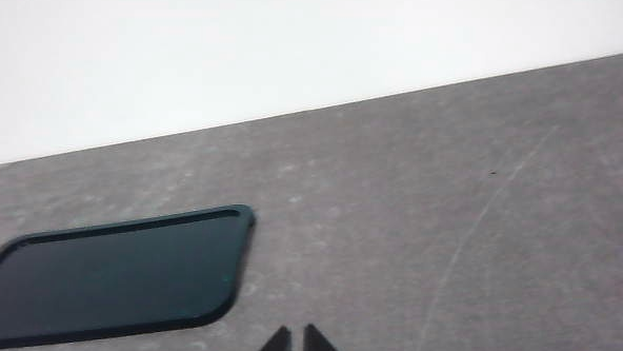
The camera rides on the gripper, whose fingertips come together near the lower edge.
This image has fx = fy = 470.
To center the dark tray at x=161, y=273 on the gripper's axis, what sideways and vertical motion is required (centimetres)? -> Move 11.1 centimetres to the left and 10.6 centimetres down.
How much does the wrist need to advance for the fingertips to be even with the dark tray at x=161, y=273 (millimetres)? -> 250 millimetres forward.
